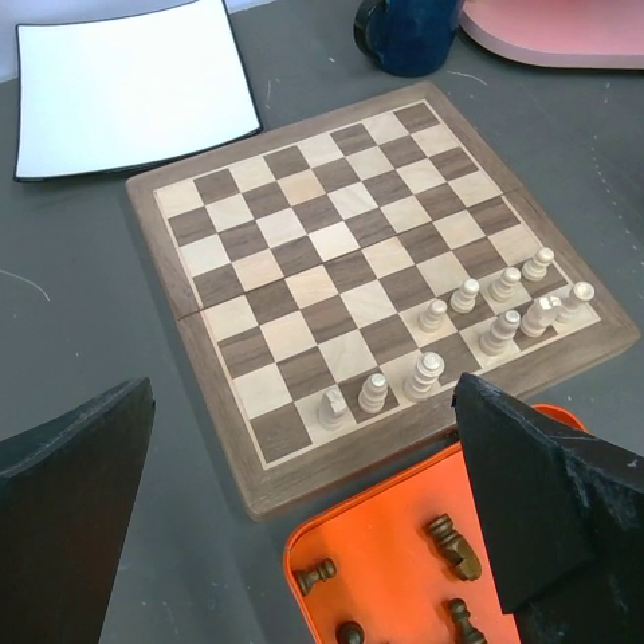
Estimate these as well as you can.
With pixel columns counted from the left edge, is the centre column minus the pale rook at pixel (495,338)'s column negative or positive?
negative
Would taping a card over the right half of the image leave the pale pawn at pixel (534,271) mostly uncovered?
no
